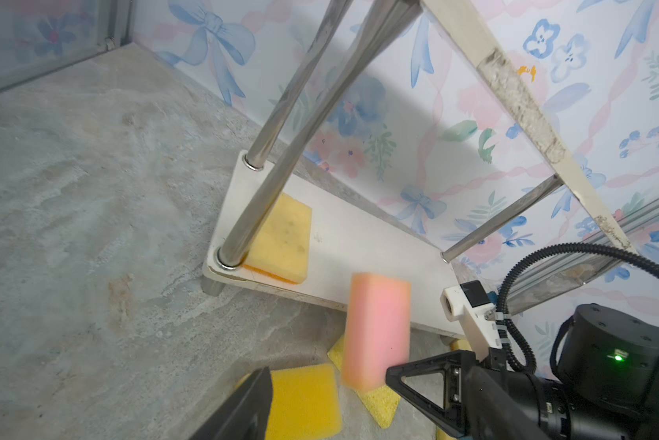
Operator: how far away is the orange-backed sponge near (305,420) from the camera in this shot
(in cm) Tell me briefly.
Robot: Roughly 28.8 cm.
Operator: you're the gripper. is the pink sponge near (376,346) less than 40 cm from your fingertips? Yes or no?
Robot: yes
Operator: Teleop check: in the wrist view, should I jog up or down to line up with the orange-backed sponge near (305,420), and how far (cm)? Tell me briefly.
Robot: Looks like 21.4 cm down.
Operator: Is the orange-backed sponge near (305,420) found on the right side of the jaws from the camera's view? Yes or no?
Robot: no
Operator: How far does the hand need to go straight ahead to be even with the pale yellow sponge near (278,252) (cm)? Tell me briefly.
Robot: Something like 19.9 cm.
Operator: Quick one: lateral offset from the jaws to the pale yellow sponge near (278,252) (cm)? Tell me briefly.
Robot: Close to 9.9 cm left.
